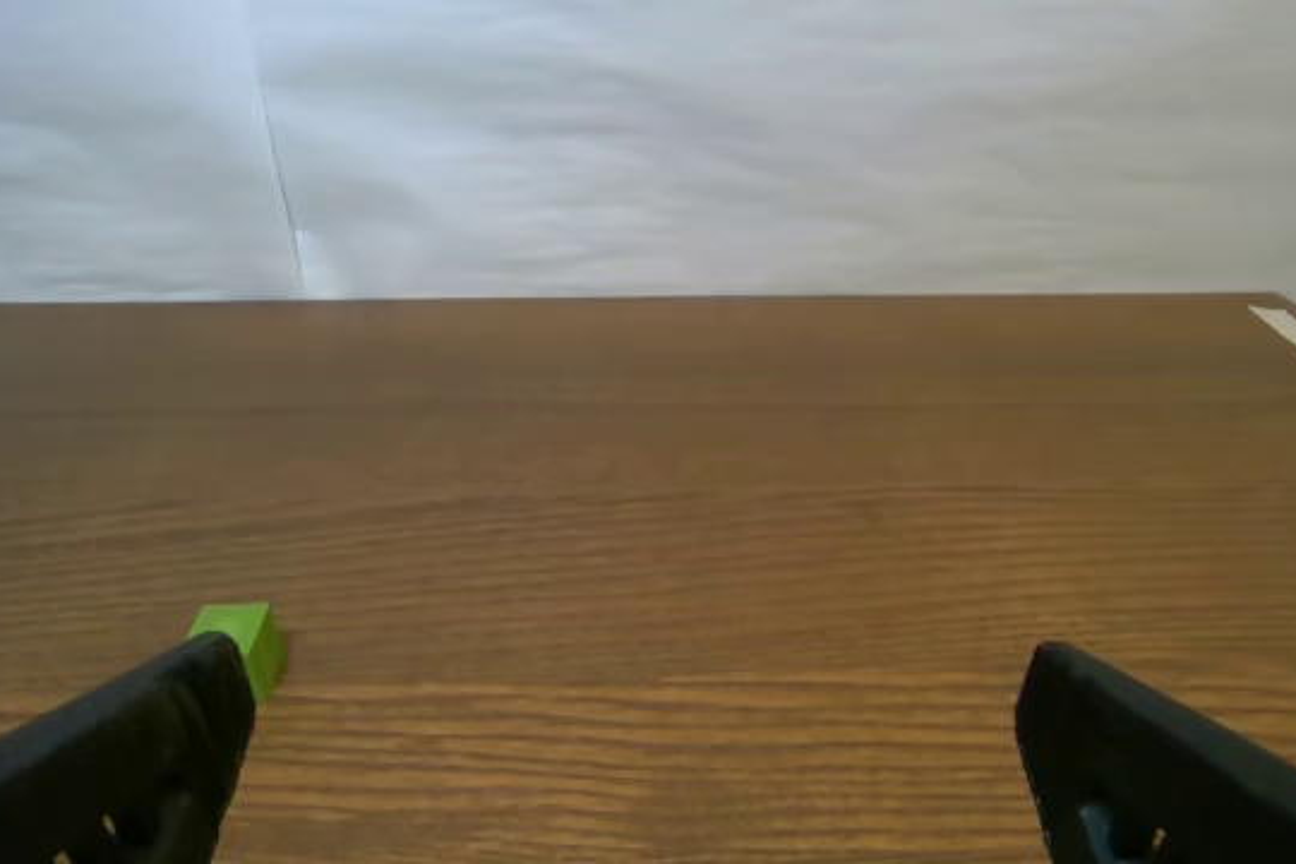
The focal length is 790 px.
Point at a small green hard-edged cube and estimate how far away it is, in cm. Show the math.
Location: (258, 632)
Edge pixels: (211, 605), (282, 670)
Size in the image = sqrt((282 - 211)**2 + (670 - 605)**2) = 96 px
Real size ~ 3.7 cm
Distance = focal length * real size / size in the image = 790 * 3.7 / 96 = 30.4 cm
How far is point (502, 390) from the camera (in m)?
0.506
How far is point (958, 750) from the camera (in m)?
0.285
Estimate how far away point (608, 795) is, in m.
0.270
